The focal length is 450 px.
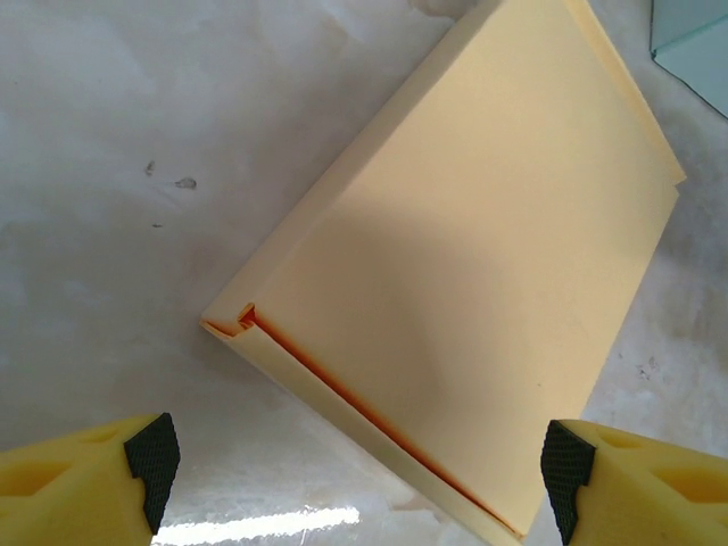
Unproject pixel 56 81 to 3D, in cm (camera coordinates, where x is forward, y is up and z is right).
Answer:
(10.8, 4.8, -7.3)

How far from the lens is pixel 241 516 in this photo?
0.406 feet

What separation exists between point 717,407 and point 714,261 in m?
0.09

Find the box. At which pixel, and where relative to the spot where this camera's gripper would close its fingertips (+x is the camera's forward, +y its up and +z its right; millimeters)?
(478, 262), offset (25, 38, 31)

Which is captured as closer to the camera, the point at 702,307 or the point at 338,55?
the point at 338,55

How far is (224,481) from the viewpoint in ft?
0.40

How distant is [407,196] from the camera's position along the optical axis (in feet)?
0.35

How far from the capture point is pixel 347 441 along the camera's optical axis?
0.14 metres

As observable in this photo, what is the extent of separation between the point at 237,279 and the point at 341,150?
57 mm

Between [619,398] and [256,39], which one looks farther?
[619,398]

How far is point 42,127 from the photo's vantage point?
10.6 centimetres

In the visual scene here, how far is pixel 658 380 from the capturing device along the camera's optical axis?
0.772 feet

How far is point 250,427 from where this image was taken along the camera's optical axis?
4.98 inches

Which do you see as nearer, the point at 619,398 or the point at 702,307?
the point at 619,398

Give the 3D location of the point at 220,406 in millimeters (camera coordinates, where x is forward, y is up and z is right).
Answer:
(123, -36, -37)

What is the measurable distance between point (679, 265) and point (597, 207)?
15.2cm

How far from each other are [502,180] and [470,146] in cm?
1.4

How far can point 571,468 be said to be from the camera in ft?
0.27
